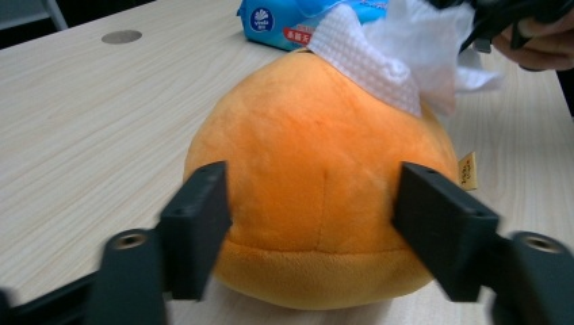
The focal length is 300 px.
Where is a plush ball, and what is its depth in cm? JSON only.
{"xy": [313, 142], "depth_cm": 9.0}
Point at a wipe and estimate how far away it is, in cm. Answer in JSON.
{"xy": [395, 53], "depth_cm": 10.2}
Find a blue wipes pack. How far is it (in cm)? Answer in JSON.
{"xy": [279, 22], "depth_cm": 34.5}
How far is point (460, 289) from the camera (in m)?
0.072
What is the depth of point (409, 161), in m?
0.095
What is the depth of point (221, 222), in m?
0.084
